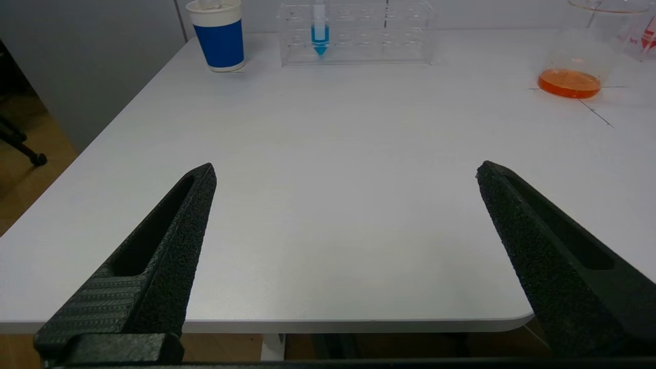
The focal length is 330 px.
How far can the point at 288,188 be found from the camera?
1.032 ft

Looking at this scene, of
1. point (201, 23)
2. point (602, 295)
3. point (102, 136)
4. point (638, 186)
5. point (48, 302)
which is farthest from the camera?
point (201, 23)

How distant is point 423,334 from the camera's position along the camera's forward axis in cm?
23.2

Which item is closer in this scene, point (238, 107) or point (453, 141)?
point (453, 141)

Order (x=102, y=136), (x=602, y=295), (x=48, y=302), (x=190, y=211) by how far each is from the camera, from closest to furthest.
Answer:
(x=602, y=295) < (x=190, y=211) < (x=48, y=302) < (x=102, y=136)

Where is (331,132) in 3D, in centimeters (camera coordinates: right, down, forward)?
(0.8, -5.7, 38.2)

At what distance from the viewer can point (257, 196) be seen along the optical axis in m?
0.309

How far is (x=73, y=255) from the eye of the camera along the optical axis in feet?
0.869

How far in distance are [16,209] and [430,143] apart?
1850 mm

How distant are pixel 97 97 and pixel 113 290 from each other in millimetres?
998

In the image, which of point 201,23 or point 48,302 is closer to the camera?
point 48,302

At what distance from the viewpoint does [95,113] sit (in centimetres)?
89.8

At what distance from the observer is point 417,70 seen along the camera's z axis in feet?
1.629

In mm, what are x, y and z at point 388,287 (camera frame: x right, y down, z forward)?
(45, 75, 235)

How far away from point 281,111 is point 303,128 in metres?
0.050

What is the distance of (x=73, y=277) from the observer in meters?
0.250

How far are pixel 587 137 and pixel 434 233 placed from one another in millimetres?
237

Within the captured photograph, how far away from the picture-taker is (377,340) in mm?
249

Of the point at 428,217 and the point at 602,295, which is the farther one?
the point at 428,217

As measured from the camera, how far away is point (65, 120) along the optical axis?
91.9 cm

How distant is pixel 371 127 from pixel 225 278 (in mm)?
233

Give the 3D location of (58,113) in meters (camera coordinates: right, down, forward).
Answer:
(-0.734, -0.189, 0.903)

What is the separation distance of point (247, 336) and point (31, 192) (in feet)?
6.035
